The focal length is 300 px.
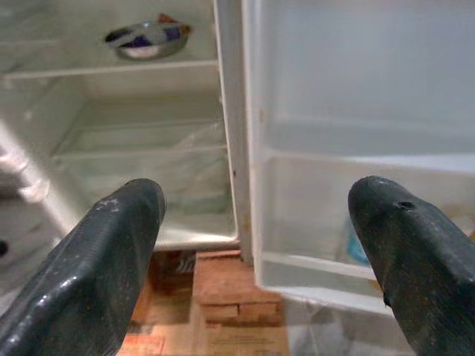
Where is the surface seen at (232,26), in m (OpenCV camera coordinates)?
(-0.007, -0.185, 0.363)

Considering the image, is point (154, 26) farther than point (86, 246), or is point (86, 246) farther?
point (154, 26)

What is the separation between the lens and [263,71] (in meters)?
0.320

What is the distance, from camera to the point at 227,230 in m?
0.773

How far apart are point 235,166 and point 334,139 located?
0.179 metres

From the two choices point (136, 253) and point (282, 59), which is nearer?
point (136, 253)

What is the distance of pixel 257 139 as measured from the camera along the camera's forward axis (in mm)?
369

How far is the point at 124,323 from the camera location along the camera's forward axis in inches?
2.84

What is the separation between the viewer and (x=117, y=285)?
0.067 metres

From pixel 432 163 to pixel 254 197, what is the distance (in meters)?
0.234

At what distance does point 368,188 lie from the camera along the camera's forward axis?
95 mm

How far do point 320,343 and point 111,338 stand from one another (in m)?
0.877

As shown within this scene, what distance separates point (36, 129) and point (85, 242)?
66.8cm

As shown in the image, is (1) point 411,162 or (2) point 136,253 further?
(1) point 411,162

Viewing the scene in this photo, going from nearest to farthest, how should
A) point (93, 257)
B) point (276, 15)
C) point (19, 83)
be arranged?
point (93, 257)
point (276, 15)
point (19, 83)

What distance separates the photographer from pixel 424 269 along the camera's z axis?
0.215 ft

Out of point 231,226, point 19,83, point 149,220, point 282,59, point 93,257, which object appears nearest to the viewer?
point 93,257

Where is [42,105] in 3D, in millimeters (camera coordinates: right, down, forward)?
(-406, -153, 620)

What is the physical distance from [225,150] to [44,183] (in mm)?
379

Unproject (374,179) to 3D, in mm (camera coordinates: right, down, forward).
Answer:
(44, 0, 98)

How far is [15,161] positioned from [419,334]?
2.175ft

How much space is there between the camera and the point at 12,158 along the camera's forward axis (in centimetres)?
54.6

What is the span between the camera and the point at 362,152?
38.0 centimetres
